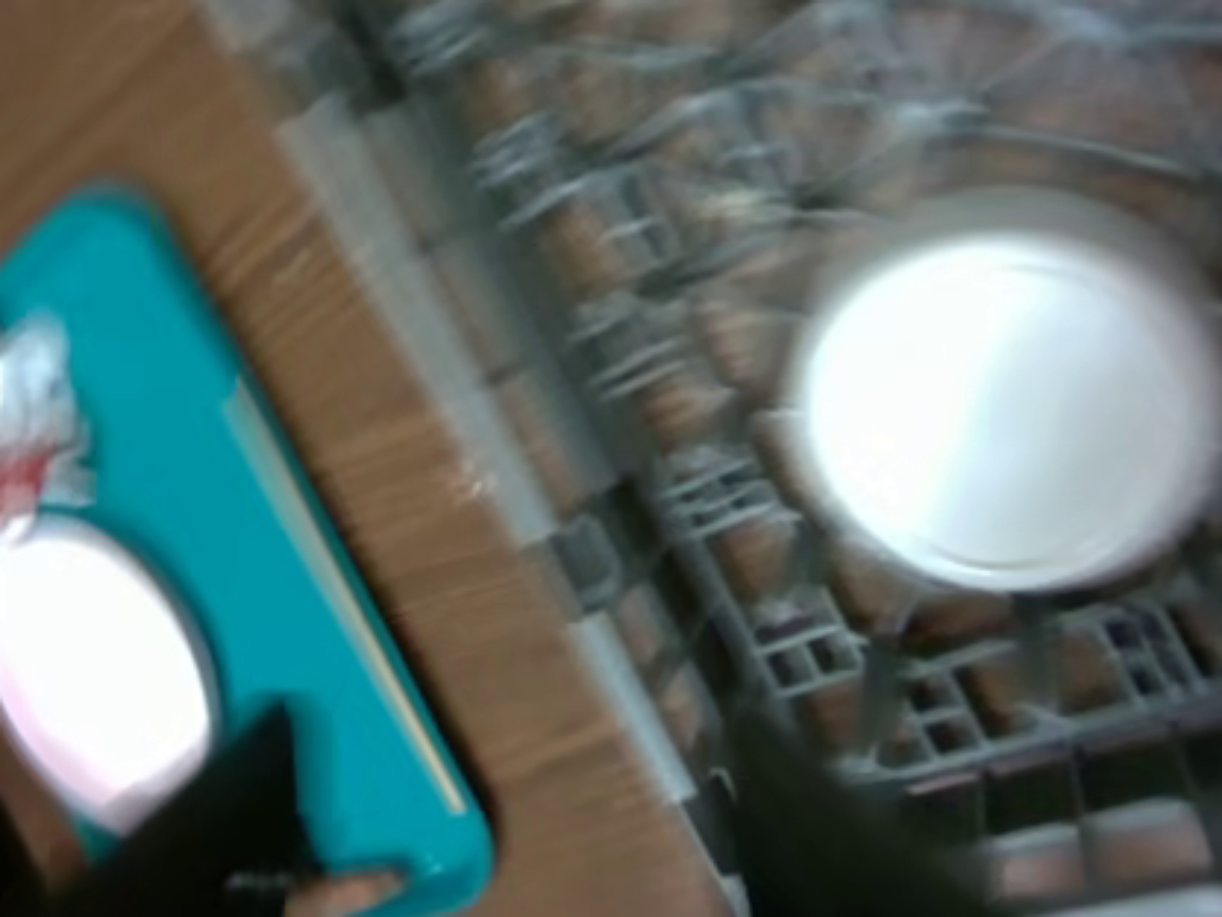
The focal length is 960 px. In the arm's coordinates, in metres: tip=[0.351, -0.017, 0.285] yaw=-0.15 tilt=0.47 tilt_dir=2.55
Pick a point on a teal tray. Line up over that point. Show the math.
Teal tray: at (210, 506)
Spot straight below the gripper: (805, 371)
Gap right in the image ≈ -0.311 m
Gap up in the image ≈ -0.122 m
Image right, in the arm's axes = (cos(yaw), sin(yaw)) = (cos(-0.15), sin(-0.15)) = (0.989, -0.149)
Image up, in the arm's axes = (-sin(yaw), cos(yaw)) = (0.149, 0.989)
Move = gap right * image right + gap up * image up = -0.311 * (0.989, -0.149) + (-0.122) * (0.149, 0.989) = (-0.326, -0.074) m
Goal = tip + move = (0.351, -0.017) + (-0.326, -0.074) = (0.025, -0.091) m
Distance to move = sqrt((-0.326)^2 + (-0.074)^2) = 0.334 m
Already lined up (within 0.02 m)? 0.334 >= 0.02, so no
